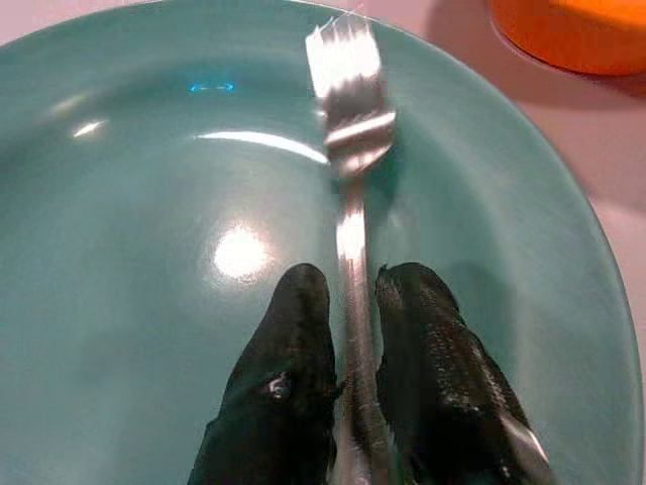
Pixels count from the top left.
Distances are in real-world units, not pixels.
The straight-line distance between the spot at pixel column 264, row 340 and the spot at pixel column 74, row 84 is 0.115 m.
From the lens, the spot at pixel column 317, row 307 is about 0.079 m away.
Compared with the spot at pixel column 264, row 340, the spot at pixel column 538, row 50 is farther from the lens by 0.093 m.
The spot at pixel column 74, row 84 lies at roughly 0.132 m from the camera.
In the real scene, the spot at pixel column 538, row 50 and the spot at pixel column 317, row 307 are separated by 0.151 m, point to point.
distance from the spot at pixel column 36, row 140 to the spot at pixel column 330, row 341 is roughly 0.118 m
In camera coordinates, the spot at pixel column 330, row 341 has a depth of 0.077 m.
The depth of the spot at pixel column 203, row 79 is 0.139 m.
